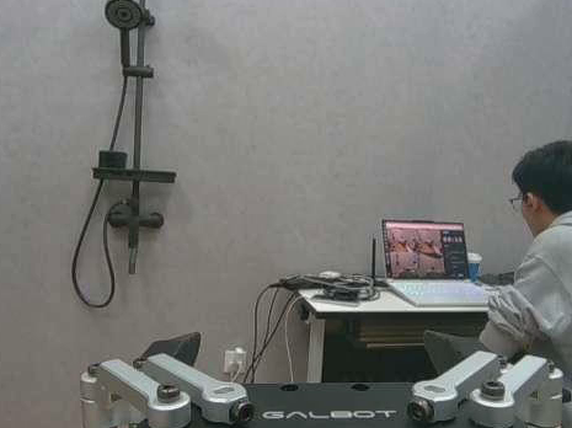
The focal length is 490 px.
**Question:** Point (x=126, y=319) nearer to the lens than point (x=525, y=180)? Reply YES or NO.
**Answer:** NO

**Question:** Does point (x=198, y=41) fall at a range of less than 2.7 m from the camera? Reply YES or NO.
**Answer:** YES

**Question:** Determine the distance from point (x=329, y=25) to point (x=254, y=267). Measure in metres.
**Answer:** about 1.00 m

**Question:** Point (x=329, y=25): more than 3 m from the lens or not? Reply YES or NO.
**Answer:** NO

